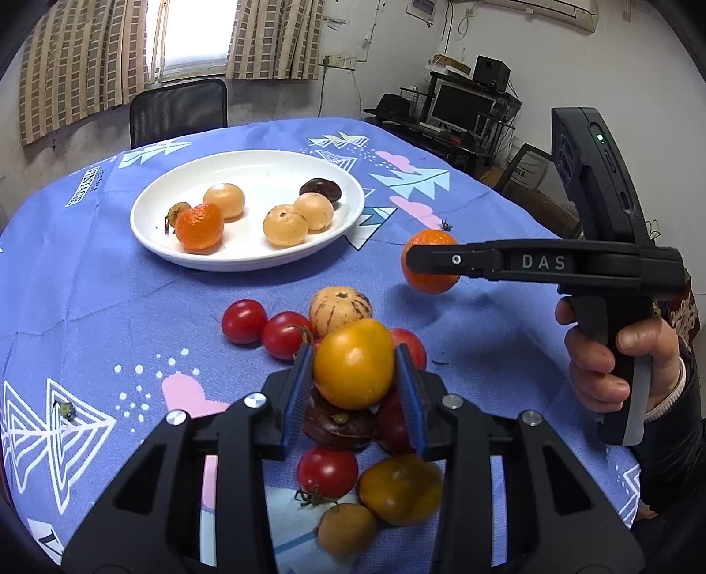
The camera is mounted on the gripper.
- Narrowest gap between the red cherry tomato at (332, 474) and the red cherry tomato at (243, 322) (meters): 0.080 m
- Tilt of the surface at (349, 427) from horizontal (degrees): 28°
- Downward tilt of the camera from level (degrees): 45°
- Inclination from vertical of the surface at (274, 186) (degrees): 88°
